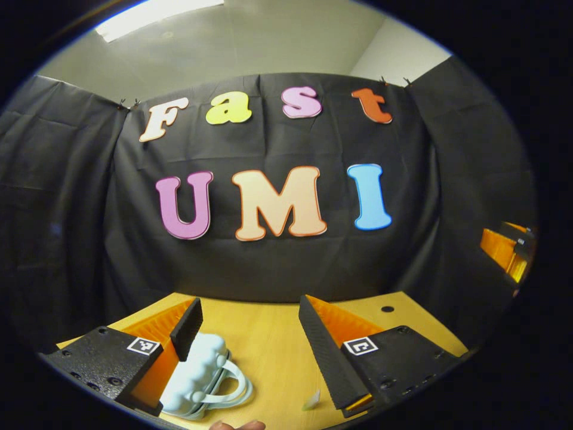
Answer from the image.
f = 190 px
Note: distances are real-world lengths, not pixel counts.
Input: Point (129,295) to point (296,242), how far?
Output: 96.3 centimeters
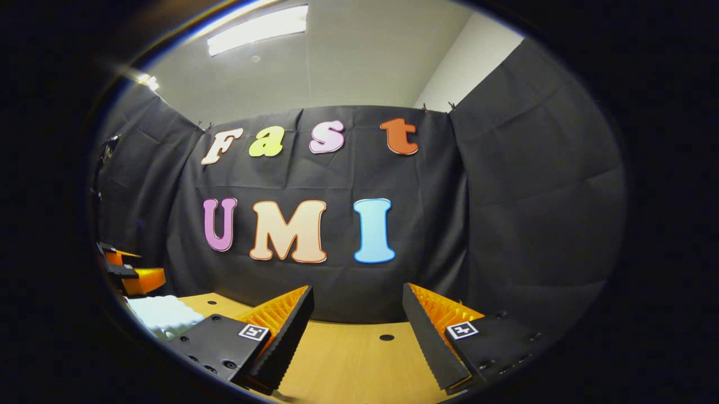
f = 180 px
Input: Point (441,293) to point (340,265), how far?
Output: 14.4 centimeters
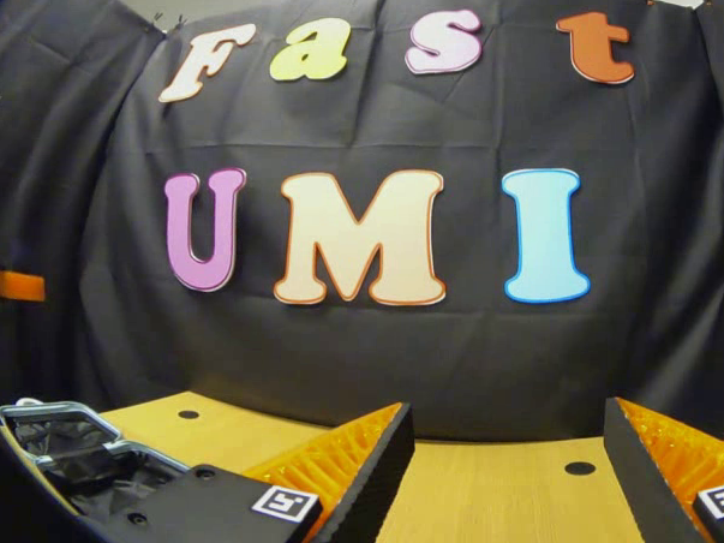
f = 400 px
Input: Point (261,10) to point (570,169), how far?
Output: 32.9 centimeters
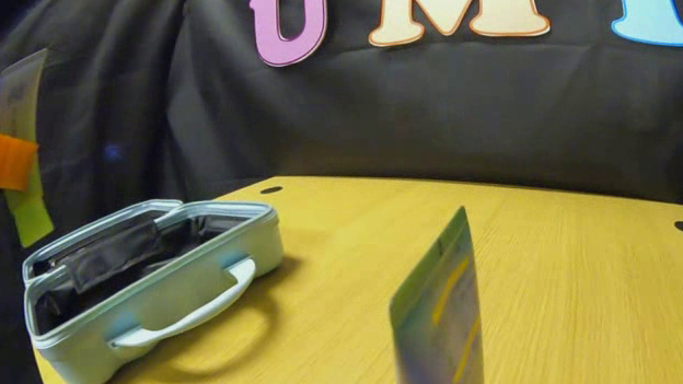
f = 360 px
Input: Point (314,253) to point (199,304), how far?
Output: 17.1 centimeters
